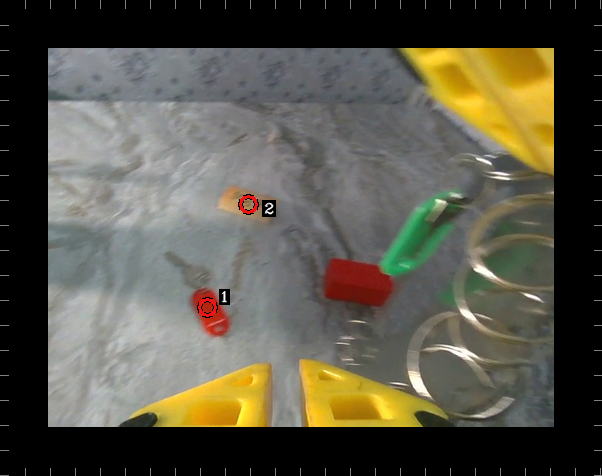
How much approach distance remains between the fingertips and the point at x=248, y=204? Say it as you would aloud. Thirty centimetres.
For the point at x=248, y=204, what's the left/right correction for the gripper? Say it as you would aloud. Four centimetres to the left.
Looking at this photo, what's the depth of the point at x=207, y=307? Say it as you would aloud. Twenty-nine centimetres.
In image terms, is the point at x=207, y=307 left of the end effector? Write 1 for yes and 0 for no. 1
